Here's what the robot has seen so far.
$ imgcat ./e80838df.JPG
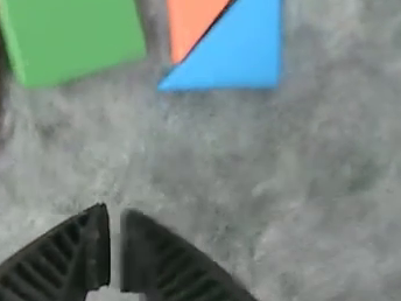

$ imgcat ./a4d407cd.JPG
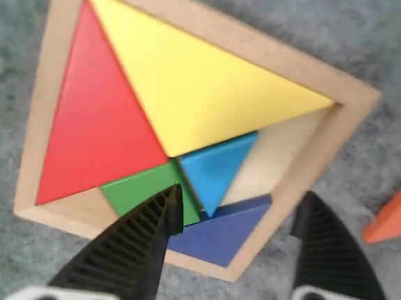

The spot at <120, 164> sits 0.136 m from the camera.
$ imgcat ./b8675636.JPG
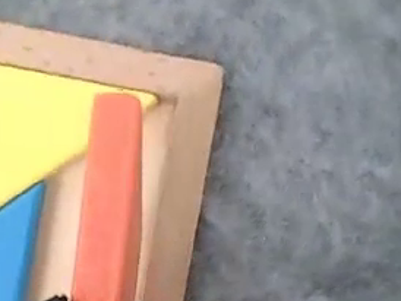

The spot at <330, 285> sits 0.166 m from the camera.
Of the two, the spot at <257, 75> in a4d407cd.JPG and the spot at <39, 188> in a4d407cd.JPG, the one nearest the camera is the spot at <257, 75> in a4d407cd.JPG.
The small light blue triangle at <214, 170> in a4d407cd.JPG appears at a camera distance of 0.138 m.
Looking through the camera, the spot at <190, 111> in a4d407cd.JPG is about 0.123 m away.
